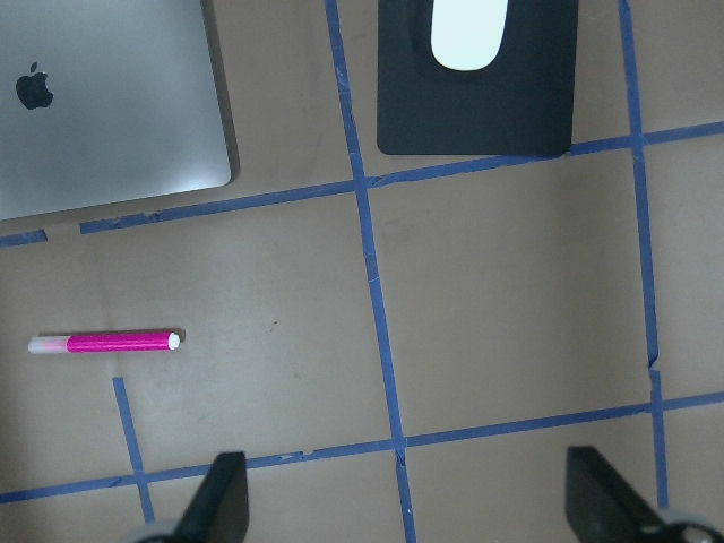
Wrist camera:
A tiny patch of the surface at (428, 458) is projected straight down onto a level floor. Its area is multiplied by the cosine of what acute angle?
0 deg
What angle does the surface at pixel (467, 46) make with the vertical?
78 deg
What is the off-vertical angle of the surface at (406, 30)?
89 deg
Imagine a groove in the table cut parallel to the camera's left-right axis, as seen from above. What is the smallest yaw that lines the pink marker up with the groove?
3 deg
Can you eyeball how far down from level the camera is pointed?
81 deg
